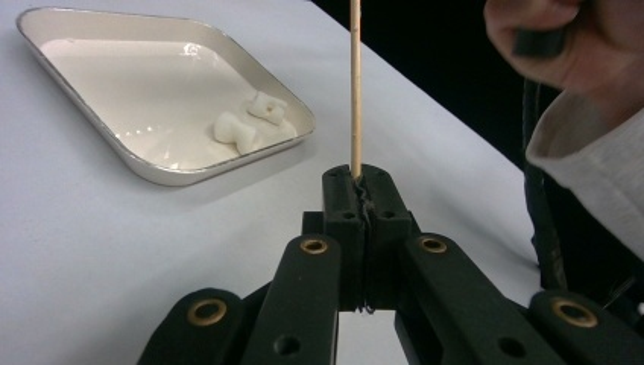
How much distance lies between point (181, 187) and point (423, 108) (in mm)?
389

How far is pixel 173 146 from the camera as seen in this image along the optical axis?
198 mm

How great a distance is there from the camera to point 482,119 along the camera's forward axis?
69.6 cm

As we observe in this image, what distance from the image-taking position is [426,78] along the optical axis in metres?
0.774

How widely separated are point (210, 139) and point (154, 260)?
0.095 meters

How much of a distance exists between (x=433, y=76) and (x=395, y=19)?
0.178 meters

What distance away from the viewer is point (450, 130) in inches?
18.55

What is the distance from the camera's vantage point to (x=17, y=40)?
19.8 cm

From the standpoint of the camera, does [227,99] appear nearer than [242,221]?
No

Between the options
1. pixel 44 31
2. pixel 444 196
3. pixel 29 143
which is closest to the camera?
pixel 29 143

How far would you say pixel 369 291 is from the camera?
0.083 meters

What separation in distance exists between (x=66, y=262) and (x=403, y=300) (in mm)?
132

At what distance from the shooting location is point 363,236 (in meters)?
0.082

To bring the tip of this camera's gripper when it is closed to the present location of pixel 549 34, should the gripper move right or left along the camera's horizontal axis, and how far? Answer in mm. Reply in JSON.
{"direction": "right", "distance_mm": 110}

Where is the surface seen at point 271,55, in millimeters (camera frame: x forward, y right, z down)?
(355, -55, -137)

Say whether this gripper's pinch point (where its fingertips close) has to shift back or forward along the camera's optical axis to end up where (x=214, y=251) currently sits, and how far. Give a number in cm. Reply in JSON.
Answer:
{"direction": "forward", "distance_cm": 5.1}

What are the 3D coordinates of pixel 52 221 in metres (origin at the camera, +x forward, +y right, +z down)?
(0.138, -0.114, 0.016)

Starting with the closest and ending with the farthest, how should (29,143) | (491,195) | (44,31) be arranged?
(29,143)
(44,31)
(491,195)

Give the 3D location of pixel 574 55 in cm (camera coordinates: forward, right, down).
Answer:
(17.9, 13.8, -7.0)

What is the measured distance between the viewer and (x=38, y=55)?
17.4 centimetres

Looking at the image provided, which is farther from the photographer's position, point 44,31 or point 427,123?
point 427,123

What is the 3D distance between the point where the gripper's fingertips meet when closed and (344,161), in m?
0.168

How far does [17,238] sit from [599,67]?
290 millimetres

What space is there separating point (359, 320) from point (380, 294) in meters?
0.107

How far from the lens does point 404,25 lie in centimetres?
79.3

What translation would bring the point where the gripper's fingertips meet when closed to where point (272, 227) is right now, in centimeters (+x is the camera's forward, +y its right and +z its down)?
(8.0, -3.9, 1.9)

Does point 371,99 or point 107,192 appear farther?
point 371,99
